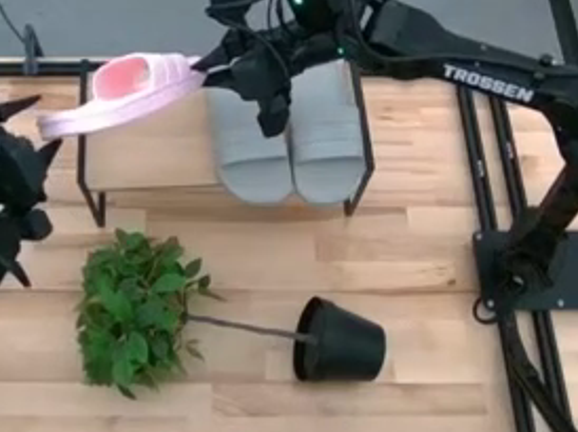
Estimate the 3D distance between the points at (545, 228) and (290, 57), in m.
0.410
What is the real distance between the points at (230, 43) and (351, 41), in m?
0.146
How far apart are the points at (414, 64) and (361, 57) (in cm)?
5.4
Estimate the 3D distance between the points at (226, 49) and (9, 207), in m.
0.303
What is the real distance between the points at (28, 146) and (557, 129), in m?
0.522
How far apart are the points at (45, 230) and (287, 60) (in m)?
0.328
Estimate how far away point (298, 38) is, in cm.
75.4
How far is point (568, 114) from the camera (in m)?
0.661
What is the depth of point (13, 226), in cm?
66.7
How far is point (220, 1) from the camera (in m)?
0.745
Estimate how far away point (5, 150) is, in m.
0.573
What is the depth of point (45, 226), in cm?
66.5
